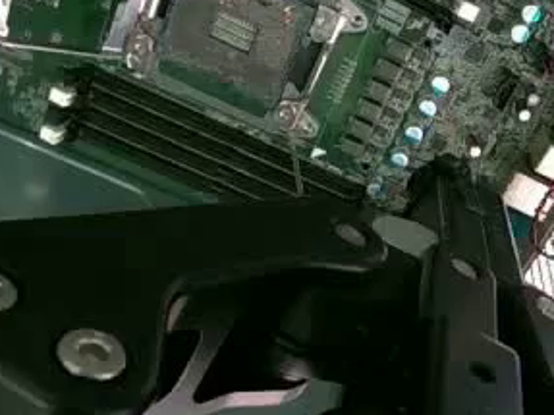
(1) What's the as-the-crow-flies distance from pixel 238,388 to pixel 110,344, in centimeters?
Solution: They're about 3.3 cm apart.
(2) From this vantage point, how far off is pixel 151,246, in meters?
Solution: I'd say 0.098 m.
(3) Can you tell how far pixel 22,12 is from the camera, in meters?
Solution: Pixel 22,12 sits about 0.369 m away.
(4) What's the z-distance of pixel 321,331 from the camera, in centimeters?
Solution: The camera is 11.2 cm from pixel 321,331.
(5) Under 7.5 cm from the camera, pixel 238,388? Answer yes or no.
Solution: no
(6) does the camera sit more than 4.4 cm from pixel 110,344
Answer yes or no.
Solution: yes
